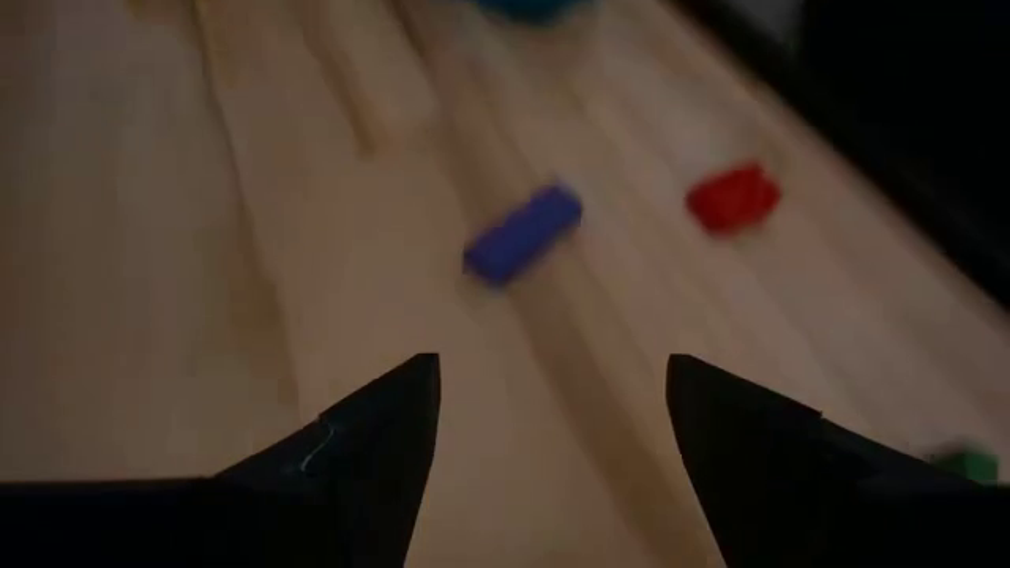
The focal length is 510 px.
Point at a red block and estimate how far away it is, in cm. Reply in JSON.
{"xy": [734, 198], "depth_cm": 30.2}
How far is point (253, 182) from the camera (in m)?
0.298
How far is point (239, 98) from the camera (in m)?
0.334
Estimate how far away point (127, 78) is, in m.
0.335
